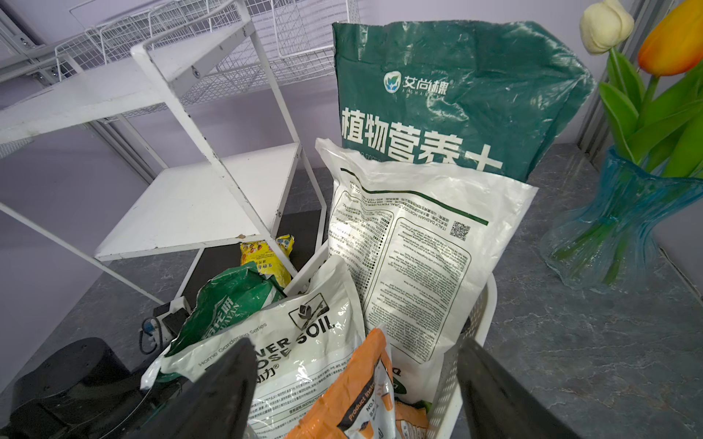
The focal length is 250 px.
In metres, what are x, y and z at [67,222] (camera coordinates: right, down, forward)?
(-0.695, 0.021, 0.599)

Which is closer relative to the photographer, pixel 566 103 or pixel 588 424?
pixel 566 103

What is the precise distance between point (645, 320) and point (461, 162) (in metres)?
0.346

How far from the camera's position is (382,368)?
20.6 cm

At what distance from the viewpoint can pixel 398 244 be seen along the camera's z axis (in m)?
0.242

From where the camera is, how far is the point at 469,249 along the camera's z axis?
0.663 feet

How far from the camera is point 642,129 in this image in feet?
0.694

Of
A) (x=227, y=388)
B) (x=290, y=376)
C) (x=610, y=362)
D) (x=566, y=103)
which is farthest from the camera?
(x=610, y=362)

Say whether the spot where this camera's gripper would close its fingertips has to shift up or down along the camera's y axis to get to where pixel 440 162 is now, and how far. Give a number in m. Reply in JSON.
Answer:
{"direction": "up", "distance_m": 0.092}

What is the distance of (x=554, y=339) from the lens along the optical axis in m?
0.316

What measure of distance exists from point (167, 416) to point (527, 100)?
0.721 ft

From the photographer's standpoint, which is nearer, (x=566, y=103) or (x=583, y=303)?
(x=566, y=103)

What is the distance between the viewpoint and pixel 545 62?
0.479 feet

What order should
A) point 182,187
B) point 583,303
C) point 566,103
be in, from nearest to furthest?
point 566,103 < point 583,303 < point 182,187

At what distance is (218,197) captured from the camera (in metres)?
0.380

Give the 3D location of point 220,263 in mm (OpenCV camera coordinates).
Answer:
(-276, 98, 513)

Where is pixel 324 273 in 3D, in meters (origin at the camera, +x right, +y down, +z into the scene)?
(-0.026, 0.052, 0.228)

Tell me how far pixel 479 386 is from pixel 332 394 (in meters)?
0.133

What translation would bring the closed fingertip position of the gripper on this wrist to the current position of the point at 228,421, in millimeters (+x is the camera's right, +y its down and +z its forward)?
(-41, 12, -15)

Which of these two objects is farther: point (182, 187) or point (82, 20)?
point (82, 20)

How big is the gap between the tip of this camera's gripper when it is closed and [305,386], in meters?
0.192

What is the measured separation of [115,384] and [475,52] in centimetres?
44.1

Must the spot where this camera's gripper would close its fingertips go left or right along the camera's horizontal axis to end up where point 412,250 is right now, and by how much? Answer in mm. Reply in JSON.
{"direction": "right", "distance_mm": 57}

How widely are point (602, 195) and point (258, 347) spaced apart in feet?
1.271

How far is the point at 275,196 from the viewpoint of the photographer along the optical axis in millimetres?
350

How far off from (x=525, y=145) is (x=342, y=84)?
7.39 inches

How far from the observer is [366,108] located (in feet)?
0.836
